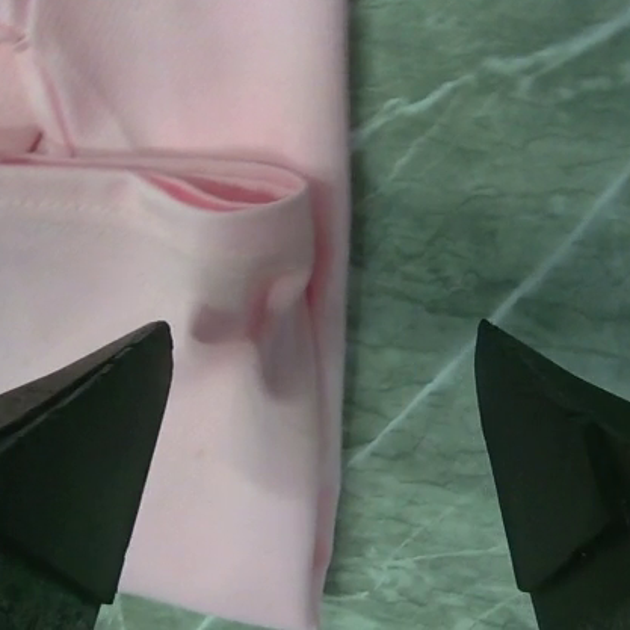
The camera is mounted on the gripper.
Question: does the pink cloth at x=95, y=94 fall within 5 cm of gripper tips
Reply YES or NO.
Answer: NO.

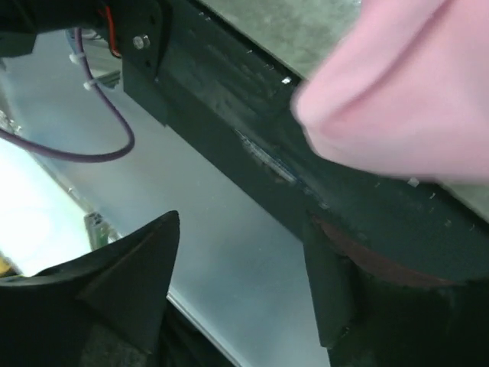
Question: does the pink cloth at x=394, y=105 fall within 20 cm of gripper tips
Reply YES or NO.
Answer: YES.

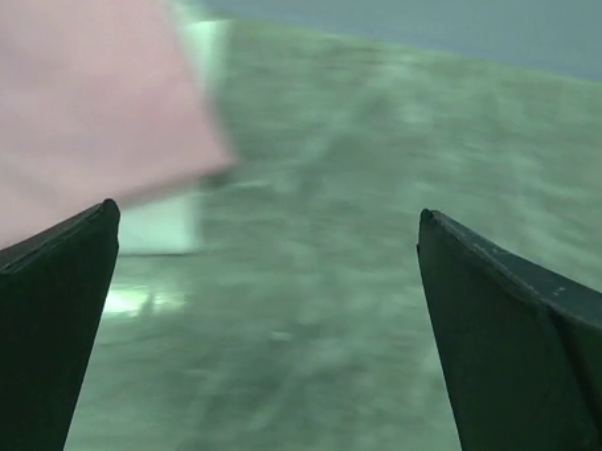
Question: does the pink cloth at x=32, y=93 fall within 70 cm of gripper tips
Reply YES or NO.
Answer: YES.

